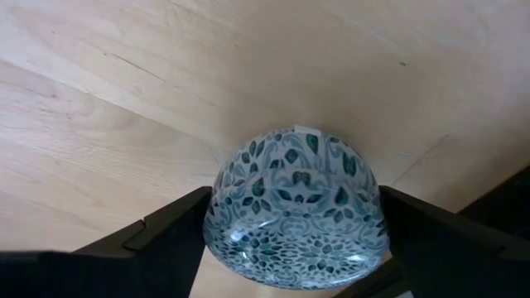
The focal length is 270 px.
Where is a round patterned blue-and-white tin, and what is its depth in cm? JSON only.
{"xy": [295, 228], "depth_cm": 8.1}
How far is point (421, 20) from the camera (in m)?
0.079
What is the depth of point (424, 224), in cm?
7.6
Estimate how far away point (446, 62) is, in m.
0.086
